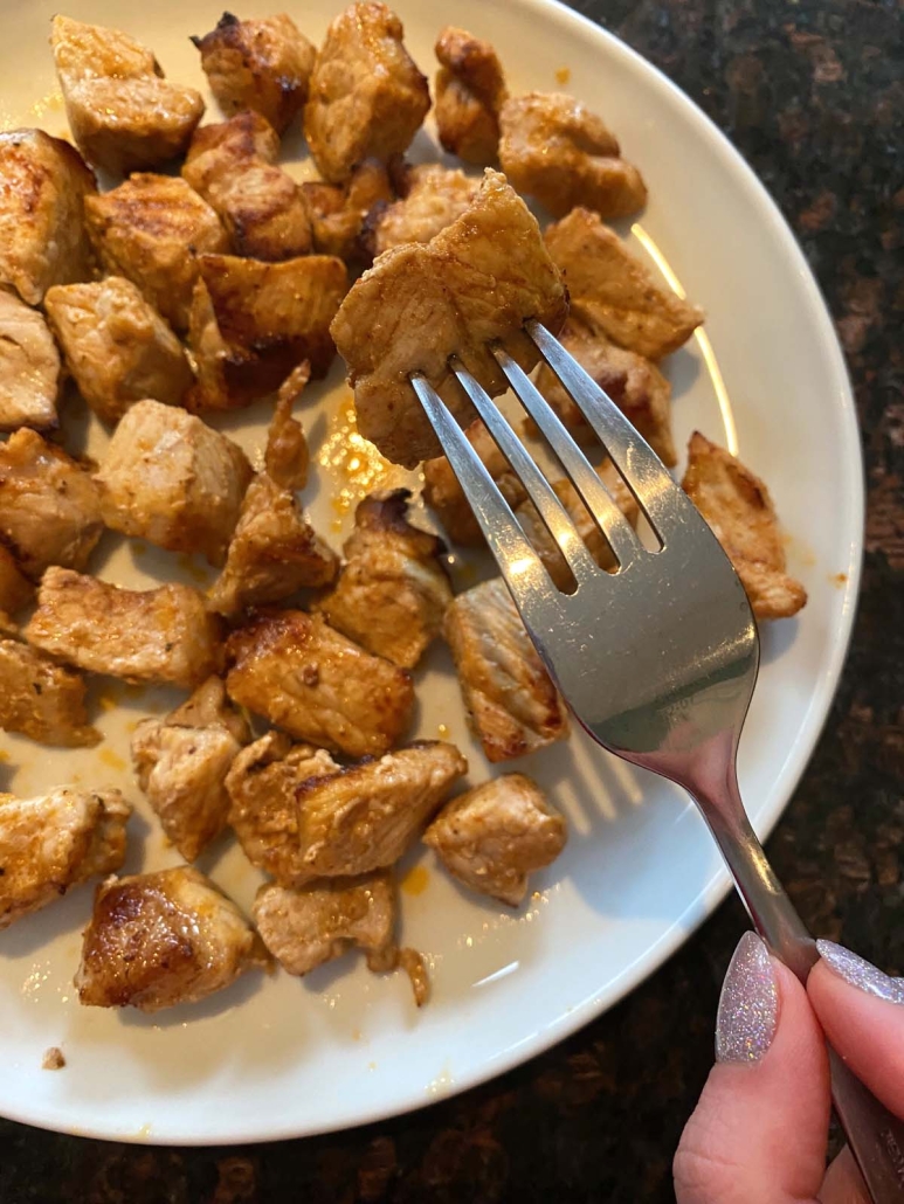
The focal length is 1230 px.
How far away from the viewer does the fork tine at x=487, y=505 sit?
About 13.5 cm.
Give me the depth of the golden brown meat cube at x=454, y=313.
About 13.6 cm.
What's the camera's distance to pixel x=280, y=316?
About 16.9 cm.
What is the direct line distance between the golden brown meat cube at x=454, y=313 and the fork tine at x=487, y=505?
About 2.2 cm.
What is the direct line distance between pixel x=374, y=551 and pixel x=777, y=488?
About 5.7 cm.
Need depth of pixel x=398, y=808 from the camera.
About 15.3 cm.
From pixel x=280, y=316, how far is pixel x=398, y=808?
About 6.9 cm.
